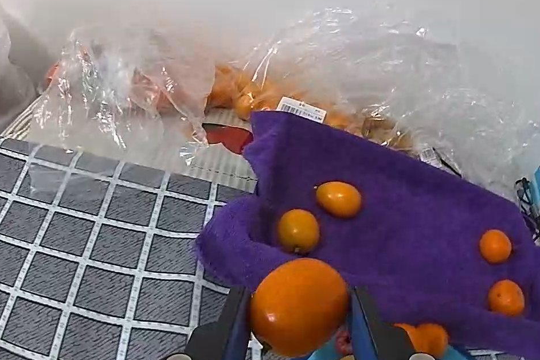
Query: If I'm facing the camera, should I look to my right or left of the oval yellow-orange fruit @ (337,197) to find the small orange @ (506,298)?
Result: left
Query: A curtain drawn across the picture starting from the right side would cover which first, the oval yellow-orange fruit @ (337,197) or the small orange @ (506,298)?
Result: the small orange
